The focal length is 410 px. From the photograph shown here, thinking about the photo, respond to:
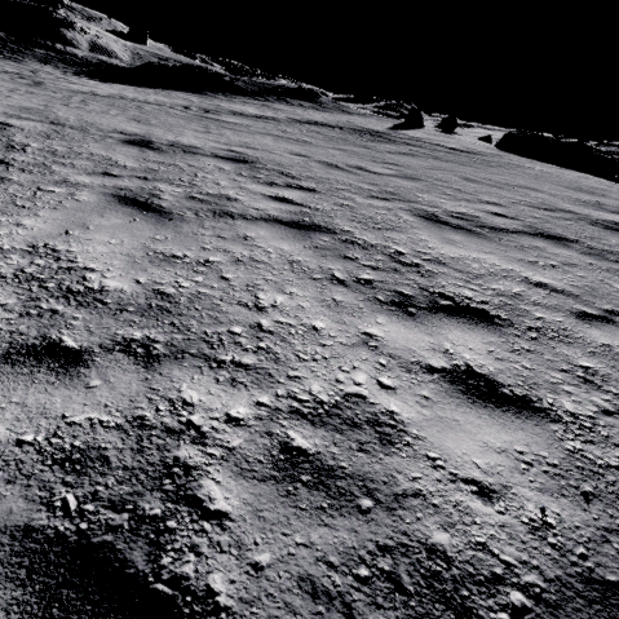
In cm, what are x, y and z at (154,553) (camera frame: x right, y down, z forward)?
(-47, 74, 138)

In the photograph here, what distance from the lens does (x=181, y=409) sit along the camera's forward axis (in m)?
1.93

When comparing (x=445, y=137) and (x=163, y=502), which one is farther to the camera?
(x=445, y=137)

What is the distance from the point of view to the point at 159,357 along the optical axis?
7.34 ft

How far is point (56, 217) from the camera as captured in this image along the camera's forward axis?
3.80m

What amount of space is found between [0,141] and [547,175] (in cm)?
1630

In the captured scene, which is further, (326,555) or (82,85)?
(82,85)

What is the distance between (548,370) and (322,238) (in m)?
2.56

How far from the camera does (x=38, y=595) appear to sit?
1.25 meters

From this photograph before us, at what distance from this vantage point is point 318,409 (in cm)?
206

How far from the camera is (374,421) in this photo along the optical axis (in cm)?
203

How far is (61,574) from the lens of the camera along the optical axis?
130 centimetres

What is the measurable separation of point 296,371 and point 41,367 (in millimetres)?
1209

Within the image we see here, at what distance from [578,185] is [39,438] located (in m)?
16.3

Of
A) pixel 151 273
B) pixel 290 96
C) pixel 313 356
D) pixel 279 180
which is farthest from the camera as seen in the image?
pixel 290 96

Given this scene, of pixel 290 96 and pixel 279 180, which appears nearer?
pixel 279 180

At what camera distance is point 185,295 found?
2.87m

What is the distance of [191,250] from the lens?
3.60 metres

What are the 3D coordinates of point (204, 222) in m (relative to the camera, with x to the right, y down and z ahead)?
(-1.08, -0.92, 4.30)

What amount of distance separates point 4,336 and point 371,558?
2.03m

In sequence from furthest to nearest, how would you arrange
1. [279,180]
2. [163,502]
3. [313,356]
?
[279,180] > [313,356] > [163,502]

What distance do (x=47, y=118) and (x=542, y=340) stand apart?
1050 centimetres

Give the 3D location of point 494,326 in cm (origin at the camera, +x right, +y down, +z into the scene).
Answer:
(144, 12, 315)
